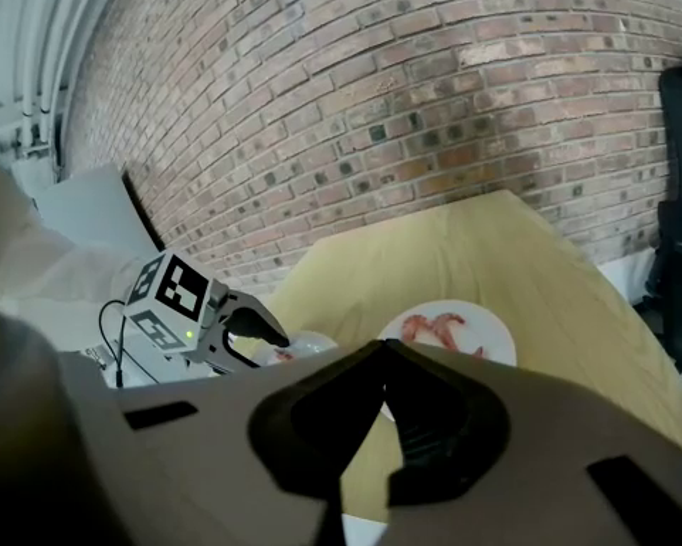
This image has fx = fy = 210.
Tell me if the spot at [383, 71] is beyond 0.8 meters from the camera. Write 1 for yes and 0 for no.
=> 0
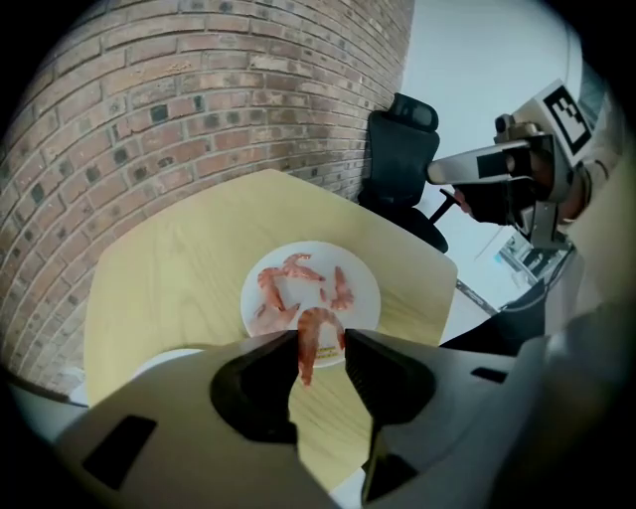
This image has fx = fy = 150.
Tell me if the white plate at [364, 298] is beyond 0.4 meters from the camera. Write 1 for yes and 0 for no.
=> 0
